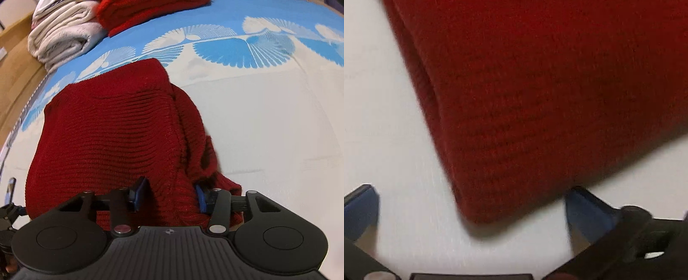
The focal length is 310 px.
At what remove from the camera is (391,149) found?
16.7 cm

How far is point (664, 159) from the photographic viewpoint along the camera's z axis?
0.185 metres

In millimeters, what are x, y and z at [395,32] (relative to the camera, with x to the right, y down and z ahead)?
(-84, -75, 197)

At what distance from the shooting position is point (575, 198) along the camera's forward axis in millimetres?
146

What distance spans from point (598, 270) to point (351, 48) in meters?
0.207

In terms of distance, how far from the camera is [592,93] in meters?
0.142

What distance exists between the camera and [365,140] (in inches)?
6.57

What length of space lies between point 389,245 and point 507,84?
10.1cm

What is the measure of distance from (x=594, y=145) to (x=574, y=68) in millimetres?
38

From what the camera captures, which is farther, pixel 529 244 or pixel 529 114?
pixel 529 244

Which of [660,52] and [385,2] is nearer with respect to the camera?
[660,52]

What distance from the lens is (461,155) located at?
12.5 centimetres

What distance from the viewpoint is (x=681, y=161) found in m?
0.186

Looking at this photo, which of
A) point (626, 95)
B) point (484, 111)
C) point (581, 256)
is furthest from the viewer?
point (626, 95)

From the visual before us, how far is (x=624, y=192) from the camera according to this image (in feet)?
0.566

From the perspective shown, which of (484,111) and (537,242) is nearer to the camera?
(484,111)

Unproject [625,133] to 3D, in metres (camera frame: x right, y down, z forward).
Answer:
(0.056, -0.003, 0.154)

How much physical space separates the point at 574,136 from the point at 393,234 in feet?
0.339

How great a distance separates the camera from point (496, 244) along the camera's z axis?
155mm

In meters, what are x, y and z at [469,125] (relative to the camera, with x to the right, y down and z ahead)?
(-0.019, -0.006, 0.126)

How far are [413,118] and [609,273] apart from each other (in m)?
0.145

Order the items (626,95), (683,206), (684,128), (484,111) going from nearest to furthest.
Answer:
(484,111)
(626,95)
(683,206)
(684,128)

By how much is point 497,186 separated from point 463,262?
0.051 meters
